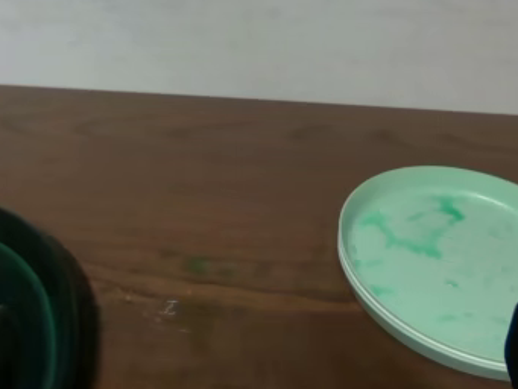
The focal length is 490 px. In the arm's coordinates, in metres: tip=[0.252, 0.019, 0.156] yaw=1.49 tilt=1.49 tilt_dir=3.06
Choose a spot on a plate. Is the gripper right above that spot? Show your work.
Plate: pixel (459, 245)
Going straight down, the gripper lands: below the picture
Error right in the picture ≈ 0.151 m
Error up in the picture ≈ 0.225 m
Picture right, in the arm's axes = (cos(yaw), sin(yaw)) = (cos(1.49), sin(1.49)) = (0.081, 0.997)
Picture up, in the arm's axes = (-sin(yaw), cos(yaw)) = (-0.997, 0.081)
Move = error right · picture right + error up · picture up = 0.151 · (0.081, 0.997) + 0.225 · (-0.997, 0.081) = (-0.212, 0.169) m
Target = tip + move = (0.252, 0.019) + (-0.212, 0.169) = (0.040, 0.188) m
Distance to move = √((-0.212)² + 0.169²) = 0.271 m
Lined up (within 0.02 m)? 0.271 ≥ 0.02, so no
